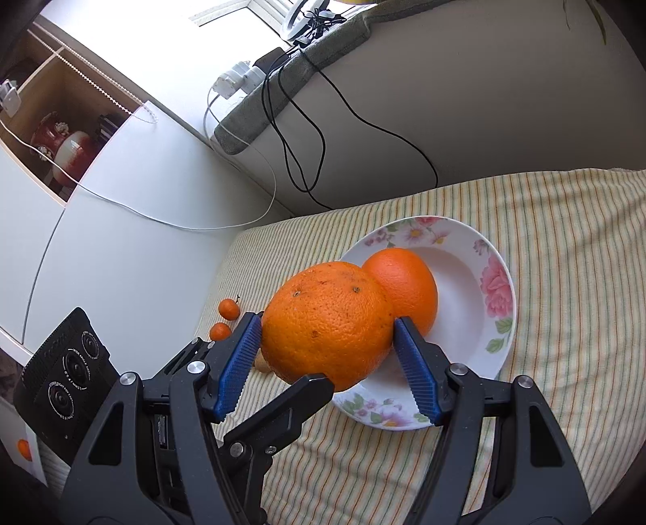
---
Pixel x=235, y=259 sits 50.5cm from the camera.
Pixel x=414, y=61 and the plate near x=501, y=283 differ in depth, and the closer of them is the plate near x=501, y=283.
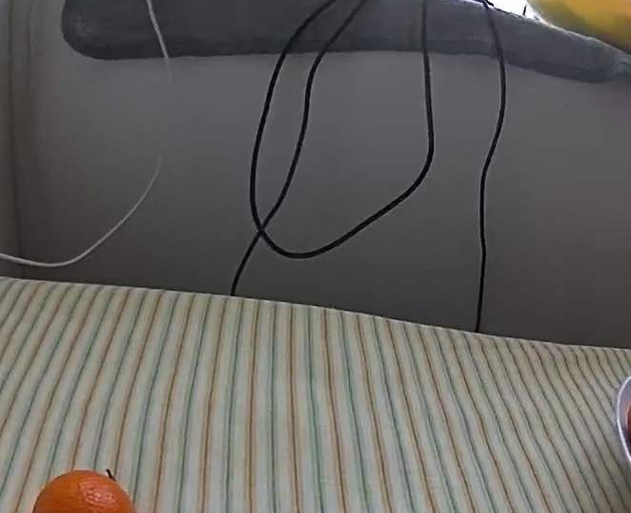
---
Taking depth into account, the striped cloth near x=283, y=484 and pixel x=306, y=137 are 28.1cm apart.
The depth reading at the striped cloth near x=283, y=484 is 22.2cm.
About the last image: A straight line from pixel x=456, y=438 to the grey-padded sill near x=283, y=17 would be 30.9cm long.
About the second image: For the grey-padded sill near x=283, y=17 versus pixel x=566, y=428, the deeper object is the grey-padded sill near x=283, y=17.
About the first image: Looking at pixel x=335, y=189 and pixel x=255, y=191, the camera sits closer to pixel x=335, y=189.
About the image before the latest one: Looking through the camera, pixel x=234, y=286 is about 45.0cm away.
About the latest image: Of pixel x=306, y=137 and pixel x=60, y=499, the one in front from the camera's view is pixel x=60, y=499.
